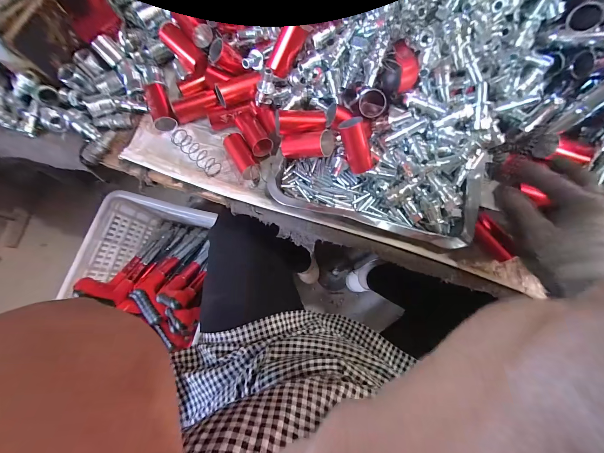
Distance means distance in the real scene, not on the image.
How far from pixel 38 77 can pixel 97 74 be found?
68mm

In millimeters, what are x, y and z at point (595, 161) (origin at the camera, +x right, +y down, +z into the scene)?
(365, -81, 325)

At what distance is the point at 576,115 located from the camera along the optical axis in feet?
1.072

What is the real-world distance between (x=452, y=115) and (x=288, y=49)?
20.9 cm

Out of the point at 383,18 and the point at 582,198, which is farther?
the point at 383,18

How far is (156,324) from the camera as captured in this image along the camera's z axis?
24.42 inches

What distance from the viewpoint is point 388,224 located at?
312 millimetres

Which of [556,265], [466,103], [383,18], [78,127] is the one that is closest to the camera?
[556,265]

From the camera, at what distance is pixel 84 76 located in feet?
1.237

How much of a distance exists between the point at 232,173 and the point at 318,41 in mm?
194

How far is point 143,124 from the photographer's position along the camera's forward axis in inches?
15.07

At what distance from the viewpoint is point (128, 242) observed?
81.2 cm

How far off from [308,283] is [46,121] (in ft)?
2.375

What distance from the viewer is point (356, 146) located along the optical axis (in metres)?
0.311

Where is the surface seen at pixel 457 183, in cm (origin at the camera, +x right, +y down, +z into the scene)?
(19.6, -5.4, 32.9)

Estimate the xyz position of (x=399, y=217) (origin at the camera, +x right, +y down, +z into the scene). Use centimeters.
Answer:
(12.4, -1.2, 33.1)

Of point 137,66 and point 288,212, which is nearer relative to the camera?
point 288,212

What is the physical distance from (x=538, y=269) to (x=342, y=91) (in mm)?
282

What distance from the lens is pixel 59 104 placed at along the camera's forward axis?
0.376 m

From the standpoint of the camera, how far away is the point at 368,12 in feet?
0.959

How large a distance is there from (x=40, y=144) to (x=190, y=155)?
0.228 metres

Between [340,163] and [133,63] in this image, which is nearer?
[340,163]

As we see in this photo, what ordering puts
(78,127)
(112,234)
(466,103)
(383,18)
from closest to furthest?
(383,18), (466,103), (78,127), (112,234)
